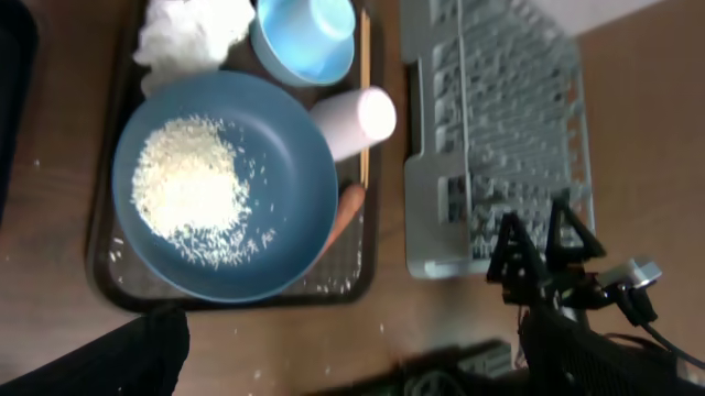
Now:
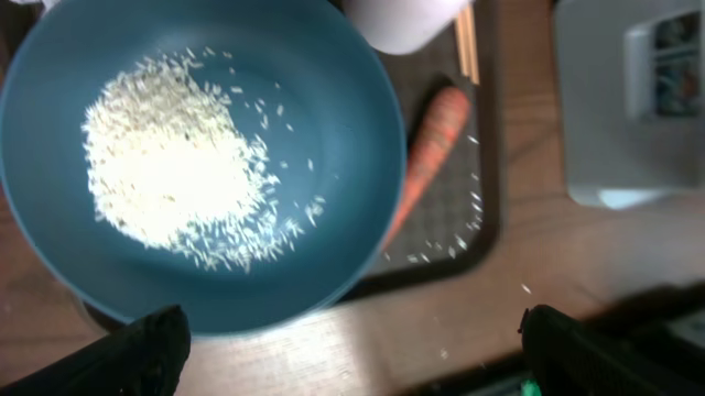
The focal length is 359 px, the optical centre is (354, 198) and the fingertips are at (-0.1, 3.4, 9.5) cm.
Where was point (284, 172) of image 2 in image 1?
[256, 207]
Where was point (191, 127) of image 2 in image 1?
[213, 162]
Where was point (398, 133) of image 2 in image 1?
[335, 200]
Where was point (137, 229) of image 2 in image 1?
[152, 218]
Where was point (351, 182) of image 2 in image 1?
[295, 225]
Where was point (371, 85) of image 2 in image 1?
[324, 168]
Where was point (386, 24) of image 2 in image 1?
[332, 141]
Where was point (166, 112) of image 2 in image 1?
[202, 149]
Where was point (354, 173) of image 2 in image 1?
[298, 220]
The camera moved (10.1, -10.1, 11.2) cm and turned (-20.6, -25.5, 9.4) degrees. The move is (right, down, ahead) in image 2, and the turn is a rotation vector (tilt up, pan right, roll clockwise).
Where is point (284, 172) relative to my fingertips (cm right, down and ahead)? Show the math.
Match in image 1: (256, 207)
Lens distortion: small
Without the rotation = (256, 207) rotated by (20.6, 25.5, -9.4) degrees = (411, 76)
Parallax in x = 411 - 284 = 127 px
Pixels from centre = 411 - 354 = 57 px
Depth = (focal length · move right - pixels from centre · move ahead) / parallax = (359 · 10.1 - 57 · 11.2) / 127 = (3625.9 - 638.4) / 127 = 2987.5 / 127 = 23.5 cm
Right of the camera = (x - centre x) · depth / focal length = (284 - 354) · 23.5 / 359 = -4.6 cm
Down from the camera = (y - centre y) · depth / focal length = (172 - 198) · 23.5 / 359 = -1.7 cm
Offset = (right, down, depth) - fingertips = (-4.6, -1.7, 23.5) - (-0.1, 3.4, 9.5) = (-4.5, -5.1, 14.0) cm
Between the fingers? no
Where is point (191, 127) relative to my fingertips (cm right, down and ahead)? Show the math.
Match in image 1: (213, 162)
Lens distortion: small
Without the rotation = (213, 162) rotated by (20.6, 25.5, -9.4) degrees = (360, 39)
Parallax in x = 360 - 191 = 169 px
Pixels from centre = 360 - 354 = 6 px
Depth = (focal length · move right - pixels from centre · move ahead) / parallax = (359 · 10.1 - 6 · 11.2) / 169 = (3625.9 - 67.2) / 169 = 3558.7 / 169 = 21.1 cm
Right of the camera ≈ -9.7 cm
Down from the camera ≈ -4.3 cm
Offset = (right, down, depth) - fingertips = (-9.7, -4.3, 21.1) - (-0.1, 3.4, 9.5) = (-9.6, -7.7, 11.6) cm
Between the fingers? no
